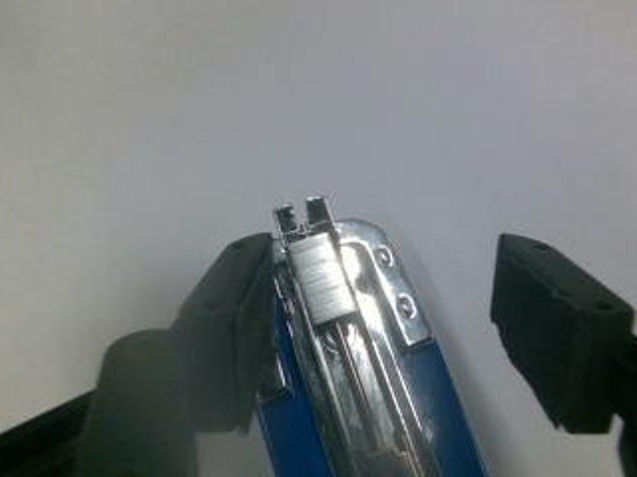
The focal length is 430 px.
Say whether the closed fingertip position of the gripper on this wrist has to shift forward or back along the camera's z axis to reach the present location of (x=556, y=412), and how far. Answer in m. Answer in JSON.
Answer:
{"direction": "back", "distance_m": 0.040}

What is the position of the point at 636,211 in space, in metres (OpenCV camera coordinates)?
(0.119, -0.010, 0.153)

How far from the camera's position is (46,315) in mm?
152

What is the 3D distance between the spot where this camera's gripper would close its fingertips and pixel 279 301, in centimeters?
2.8

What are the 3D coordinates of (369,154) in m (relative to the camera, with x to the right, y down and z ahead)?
(0.021, -0.034, 0.173)

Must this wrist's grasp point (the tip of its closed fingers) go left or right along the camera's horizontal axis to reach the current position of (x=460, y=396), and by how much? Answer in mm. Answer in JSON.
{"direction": "right", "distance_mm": 28}

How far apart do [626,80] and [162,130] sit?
203 millimetres

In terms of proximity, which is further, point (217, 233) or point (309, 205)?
point (217, 233)

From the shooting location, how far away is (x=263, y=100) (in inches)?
7.47

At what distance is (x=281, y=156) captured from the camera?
6.91 inches

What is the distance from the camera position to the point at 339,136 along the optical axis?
0.178m

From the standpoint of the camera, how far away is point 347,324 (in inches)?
4.35

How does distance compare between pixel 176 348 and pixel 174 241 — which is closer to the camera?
pixel 176 348

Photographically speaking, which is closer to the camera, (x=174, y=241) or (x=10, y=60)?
(x=174, y=241)

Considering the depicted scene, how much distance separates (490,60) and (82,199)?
0.602ft

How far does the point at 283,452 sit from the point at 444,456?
43 mm

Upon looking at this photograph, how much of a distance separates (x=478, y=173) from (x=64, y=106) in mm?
179

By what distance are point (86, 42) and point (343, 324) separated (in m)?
0.196

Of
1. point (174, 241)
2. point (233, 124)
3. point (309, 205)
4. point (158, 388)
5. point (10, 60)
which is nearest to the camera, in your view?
point (158, 388)

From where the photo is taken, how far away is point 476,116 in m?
0.179

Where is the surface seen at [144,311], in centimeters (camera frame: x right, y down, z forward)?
(-5.8, 2.5, 15.0)

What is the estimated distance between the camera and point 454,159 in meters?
0.169

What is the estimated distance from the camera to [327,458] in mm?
107

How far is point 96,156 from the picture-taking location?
182 mm

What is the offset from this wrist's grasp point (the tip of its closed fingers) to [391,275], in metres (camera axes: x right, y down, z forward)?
(0.006, 0.005, 0.020)

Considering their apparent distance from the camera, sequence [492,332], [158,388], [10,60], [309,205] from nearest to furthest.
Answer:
[158,388]
[309,205]
[492,332]
[10,60]

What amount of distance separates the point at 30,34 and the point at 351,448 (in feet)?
0.792
